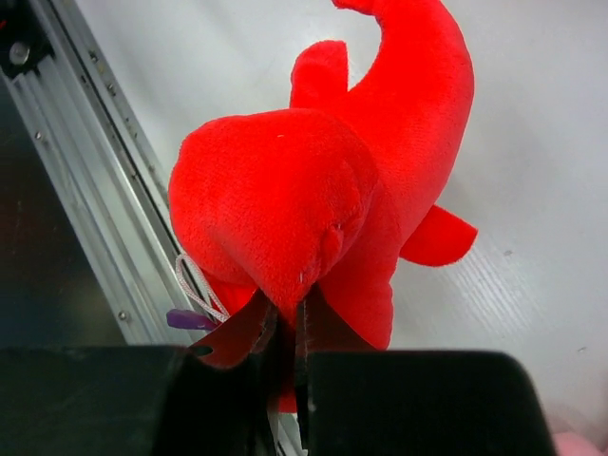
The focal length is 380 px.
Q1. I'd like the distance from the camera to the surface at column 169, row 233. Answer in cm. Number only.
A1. 39.3

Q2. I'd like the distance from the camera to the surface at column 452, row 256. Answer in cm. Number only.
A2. 18.9

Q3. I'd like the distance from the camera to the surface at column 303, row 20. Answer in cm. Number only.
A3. 36.2

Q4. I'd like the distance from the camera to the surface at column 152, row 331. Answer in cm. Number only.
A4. 39.3

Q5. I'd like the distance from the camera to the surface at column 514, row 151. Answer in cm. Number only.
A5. 30.9

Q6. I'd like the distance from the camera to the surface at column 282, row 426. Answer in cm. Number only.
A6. 10.7

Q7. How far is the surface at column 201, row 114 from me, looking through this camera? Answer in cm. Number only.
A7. 38.8

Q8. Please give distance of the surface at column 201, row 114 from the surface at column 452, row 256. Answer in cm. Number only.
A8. 30.1

